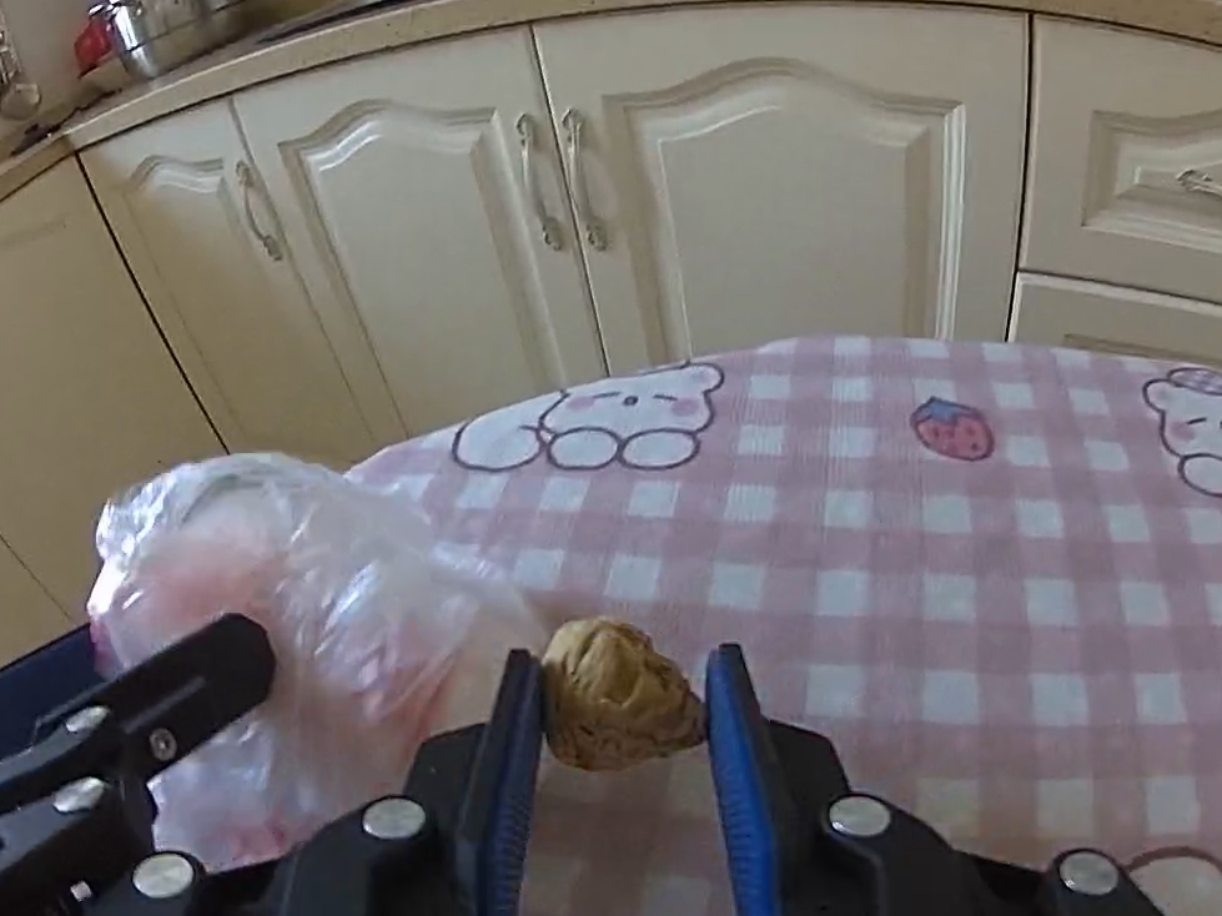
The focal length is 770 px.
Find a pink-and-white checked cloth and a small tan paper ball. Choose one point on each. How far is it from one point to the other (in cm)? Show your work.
Pink-and-white checked cloth: pixel (1064, 599), depth ≈ 15.2 cm
Small tan paper ball: pixel (620, 700), depth ≈ 11.9 cm
Offset across the image ≈ 10.1 cm
Depth offset = 15.2 - 11.9 = 3.3 cm
Distance = sqrt(offset across the image^2 + depth offset^2) = sqrt(10.1^2 + 3.3^2) = 10.6 cm
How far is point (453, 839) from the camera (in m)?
0.08
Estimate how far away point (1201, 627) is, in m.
0.14
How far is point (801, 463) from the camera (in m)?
0.20
